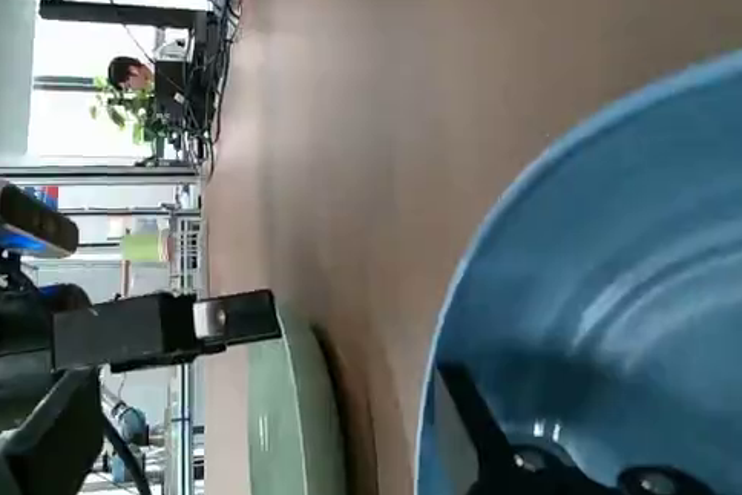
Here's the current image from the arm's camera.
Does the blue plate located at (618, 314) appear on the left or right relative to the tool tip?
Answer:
Right for the blue plate located at (618, 314).
